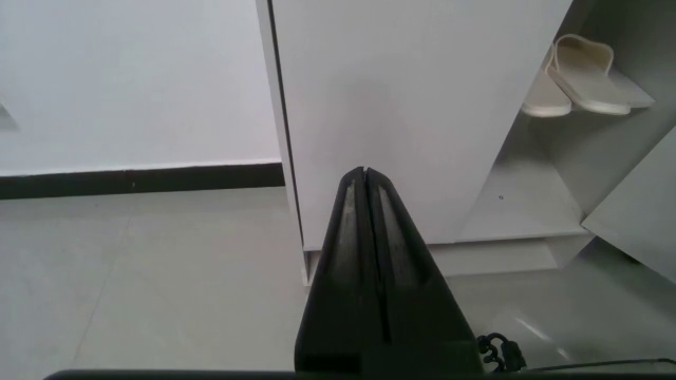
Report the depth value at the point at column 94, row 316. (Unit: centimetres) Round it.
around 72 cm
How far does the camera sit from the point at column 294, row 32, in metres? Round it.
around 0.33 m
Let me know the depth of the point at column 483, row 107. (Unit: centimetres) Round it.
around 40 cm
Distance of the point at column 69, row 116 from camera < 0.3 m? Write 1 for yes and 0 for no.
0
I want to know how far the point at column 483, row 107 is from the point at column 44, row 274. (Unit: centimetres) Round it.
around 96 cm
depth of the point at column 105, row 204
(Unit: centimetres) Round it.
around 91 cm
